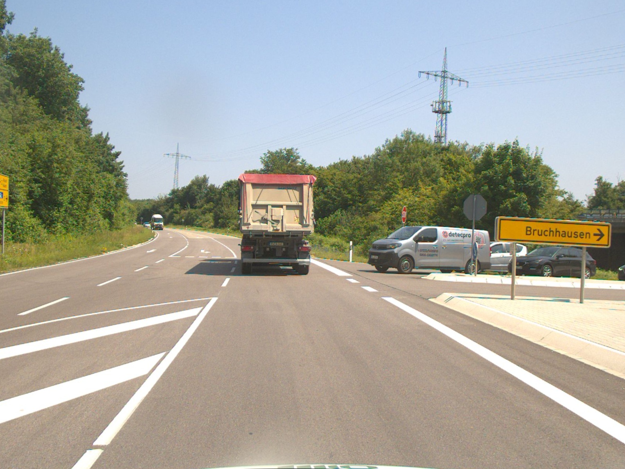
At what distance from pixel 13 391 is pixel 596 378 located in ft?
19.6

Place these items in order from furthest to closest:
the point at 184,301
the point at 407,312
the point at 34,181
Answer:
1. the point at 34,181
2. the point at 184,301
3. the point at 407,312

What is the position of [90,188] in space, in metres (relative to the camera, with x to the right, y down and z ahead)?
(-18.49, -3.63, 51.92)

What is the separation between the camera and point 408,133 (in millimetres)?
60658

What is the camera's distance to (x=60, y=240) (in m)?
42.1

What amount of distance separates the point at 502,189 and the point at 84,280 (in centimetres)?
2994

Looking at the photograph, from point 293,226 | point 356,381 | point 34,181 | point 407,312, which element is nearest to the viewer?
point 356,381

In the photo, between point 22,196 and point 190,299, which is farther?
point 22,196

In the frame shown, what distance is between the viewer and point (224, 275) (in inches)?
845

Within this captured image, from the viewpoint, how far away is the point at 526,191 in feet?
135

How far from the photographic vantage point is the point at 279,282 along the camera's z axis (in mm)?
18886

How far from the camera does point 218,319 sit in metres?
10.8

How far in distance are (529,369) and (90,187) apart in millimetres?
49567

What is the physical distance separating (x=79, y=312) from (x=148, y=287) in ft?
17.2

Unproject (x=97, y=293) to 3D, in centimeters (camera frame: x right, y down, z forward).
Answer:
(-527, 137, 1533)

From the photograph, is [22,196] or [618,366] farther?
[22,196]

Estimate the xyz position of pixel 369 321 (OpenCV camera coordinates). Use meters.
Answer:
(0.96, 1.40, 10.71)

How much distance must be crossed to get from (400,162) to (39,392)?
180 feet

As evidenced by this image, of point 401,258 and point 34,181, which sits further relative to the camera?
point 34,181

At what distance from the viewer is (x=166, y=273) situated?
869 inches

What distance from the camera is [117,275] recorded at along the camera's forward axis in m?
20.9

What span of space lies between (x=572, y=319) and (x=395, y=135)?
5336 cm

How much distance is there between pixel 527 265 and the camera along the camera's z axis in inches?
1079
